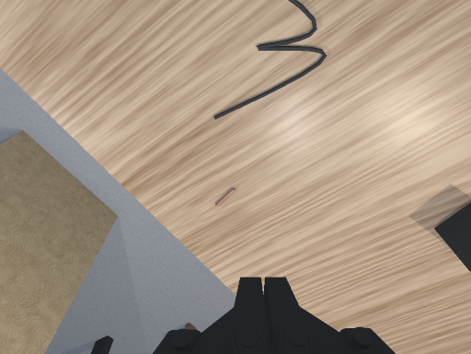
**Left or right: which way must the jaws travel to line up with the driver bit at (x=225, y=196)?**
left

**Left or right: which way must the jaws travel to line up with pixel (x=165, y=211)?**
left

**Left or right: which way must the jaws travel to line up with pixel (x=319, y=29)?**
right

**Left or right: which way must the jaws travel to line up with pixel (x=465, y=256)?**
right

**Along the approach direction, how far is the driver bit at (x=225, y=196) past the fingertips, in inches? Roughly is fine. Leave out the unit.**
10

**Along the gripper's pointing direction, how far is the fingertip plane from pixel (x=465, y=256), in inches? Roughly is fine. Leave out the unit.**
8

